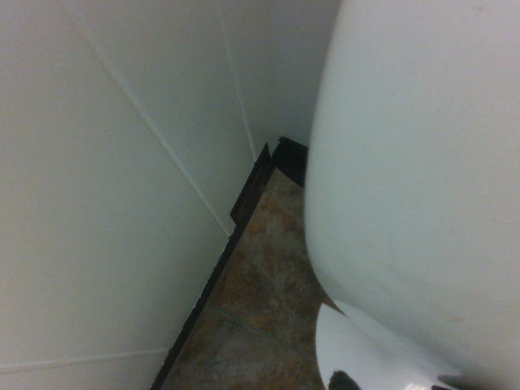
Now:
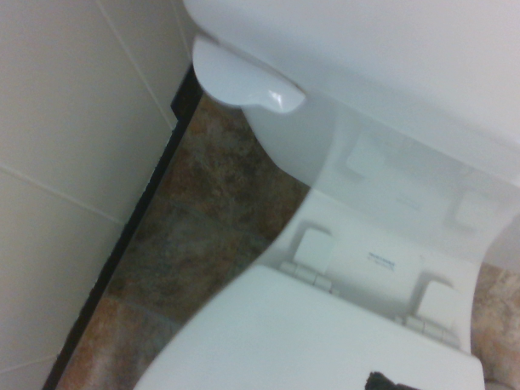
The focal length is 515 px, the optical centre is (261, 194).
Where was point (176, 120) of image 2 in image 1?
[234, 225]
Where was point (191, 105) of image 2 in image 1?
[250, 205]
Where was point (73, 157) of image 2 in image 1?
[115, 311]
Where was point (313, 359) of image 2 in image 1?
out of view
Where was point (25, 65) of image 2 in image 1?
[59, 239]
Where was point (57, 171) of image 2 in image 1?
[93, 335]
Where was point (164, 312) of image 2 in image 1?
out of view
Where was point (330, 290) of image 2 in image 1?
out of view
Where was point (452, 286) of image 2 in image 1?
out of view
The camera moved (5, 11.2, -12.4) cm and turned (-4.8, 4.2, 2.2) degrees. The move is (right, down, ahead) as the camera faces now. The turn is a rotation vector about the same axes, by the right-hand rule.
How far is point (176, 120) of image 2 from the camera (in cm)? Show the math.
Same point in image 1: (234, 225)
Lens distortion: small
Corrected for the turn = (234, 225) rotated by (4.8, -4.2, -2.2) degrees = (196, 184)
Disparity in y = 184 - 120 = 64 px
Pixels from centre = 184 - 194 = -10 px
Depth = (focal length · move down - pixels from centre · move ahead) / disparity = (515 · 11.2 - (-10) · (-12.4)) / 64 = (5768 - 124) / 64 = 5644 / 64 = 88.2 cm
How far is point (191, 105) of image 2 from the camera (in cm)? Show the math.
Same point in image 1: (250, 205)
Lens distortion: small
Corrected for the turn = (250, 205) rotated by (4.8, -4.2, -2.2) degrees = (212, 163)
Disparity in y = 163 - 105 = 58 px
Pixels from centre = 163 - 194 = -31 px
Depth = (focal length · move down - pixels from centre · move ahead) / disparity = (515 · 11.2 - (-31) · (-12.4)) / 58 = (5768 - 384.4) / 58 = 5383.6 / 58 = 92.8 cm
